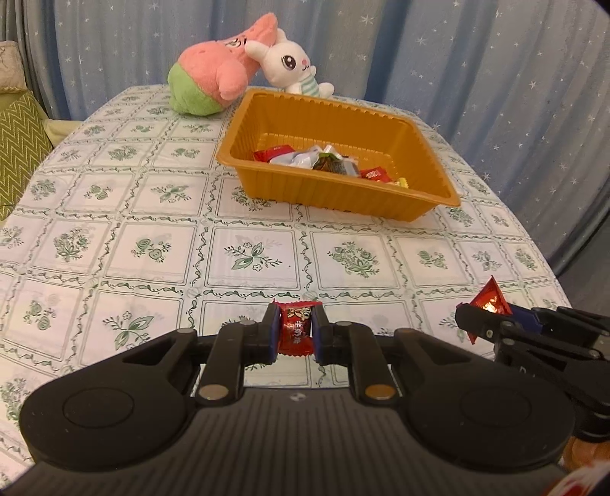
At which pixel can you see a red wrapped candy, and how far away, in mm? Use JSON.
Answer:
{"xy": [296, 326], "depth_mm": 132}

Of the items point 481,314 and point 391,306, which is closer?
point 481,314

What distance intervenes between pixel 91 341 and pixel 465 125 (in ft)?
3.243

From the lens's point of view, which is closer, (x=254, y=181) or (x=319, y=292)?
(x=319, y=292)

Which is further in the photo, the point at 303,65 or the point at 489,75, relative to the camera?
the point at 489,75

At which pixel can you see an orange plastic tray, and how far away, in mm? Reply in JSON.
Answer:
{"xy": [426, 145], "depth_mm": 360}

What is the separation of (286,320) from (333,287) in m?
0.125

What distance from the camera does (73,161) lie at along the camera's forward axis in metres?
0.312

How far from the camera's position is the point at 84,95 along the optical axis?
0.792 metres

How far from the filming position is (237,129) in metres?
0.294

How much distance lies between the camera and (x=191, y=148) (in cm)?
37.0

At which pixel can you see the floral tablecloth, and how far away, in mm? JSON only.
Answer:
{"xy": [152, 213], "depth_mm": 277}

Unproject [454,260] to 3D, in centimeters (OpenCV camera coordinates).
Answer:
(18.8, 2.3, 30.3)

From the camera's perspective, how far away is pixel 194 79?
38.2 cm

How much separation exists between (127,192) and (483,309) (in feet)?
1.206

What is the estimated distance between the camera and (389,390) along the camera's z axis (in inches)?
2.36

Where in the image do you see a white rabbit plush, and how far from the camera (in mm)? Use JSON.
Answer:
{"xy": [293, 64], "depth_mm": 429}

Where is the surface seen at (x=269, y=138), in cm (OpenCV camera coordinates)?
(-4.2, -15.6, 41.0)

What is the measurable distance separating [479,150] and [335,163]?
2.335 feet

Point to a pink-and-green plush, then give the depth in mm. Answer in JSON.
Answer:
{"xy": [214, 72], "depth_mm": 379}

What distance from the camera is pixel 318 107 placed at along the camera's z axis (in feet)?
1.291

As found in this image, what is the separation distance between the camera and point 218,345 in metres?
0.082
